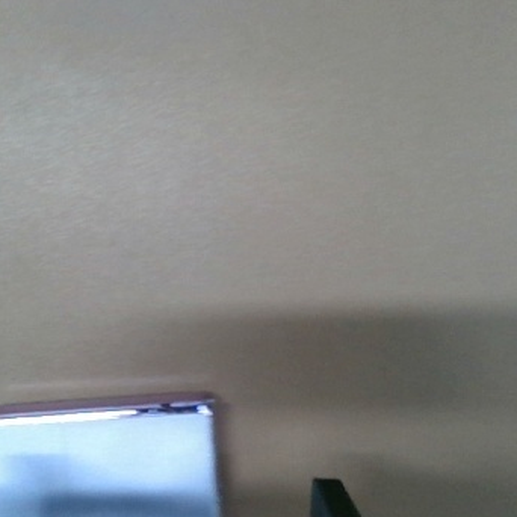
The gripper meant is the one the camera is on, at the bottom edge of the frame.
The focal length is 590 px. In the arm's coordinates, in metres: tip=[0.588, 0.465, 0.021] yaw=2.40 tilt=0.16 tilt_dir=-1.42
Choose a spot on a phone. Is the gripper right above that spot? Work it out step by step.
Phone: at (97, 490)
Spot straight below the gripper: (158, 466)
Offset right in the image ≈ -0.020 m
Offset up in the image ≈ -0.009 m
Image right, in the arm's axes = (cos(yaw), sin(yaw)) = (cos(2.40), sin(2.40)) = (-0.737, 0.675)
Image up, in the arm's axes = (-sin(yaw), cos(yaw)) = (-0.675, -0.737)
Move = offset right × image right + offset up × image up = -0.020 × (-0.737, 0.675) + (-0.009) × (-0.675, -0.737) = (0.021, -0.007) m
Target = tip + move = (0.588, 0.465) + (0.021, -0.007) = (0.609, 0.458) m
Length of the move = √(0.021² + (-0.007)²) = 0.022 m
Lined up (within 0.02 m)? 0.022 ≥ 0.02, so no
